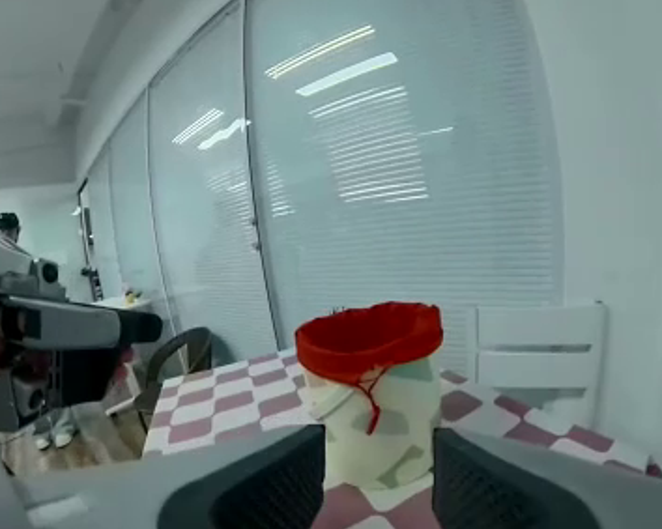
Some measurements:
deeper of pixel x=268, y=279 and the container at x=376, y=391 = pixel x=268, y=279
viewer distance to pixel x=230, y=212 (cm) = 134
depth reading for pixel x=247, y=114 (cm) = 122
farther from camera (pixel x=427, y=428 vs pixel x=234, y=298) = pixel x=234, y=298
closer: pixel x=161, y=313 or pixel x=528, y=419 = pixel x=528, y=419
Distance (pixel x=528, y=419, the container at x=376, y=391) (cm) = 28
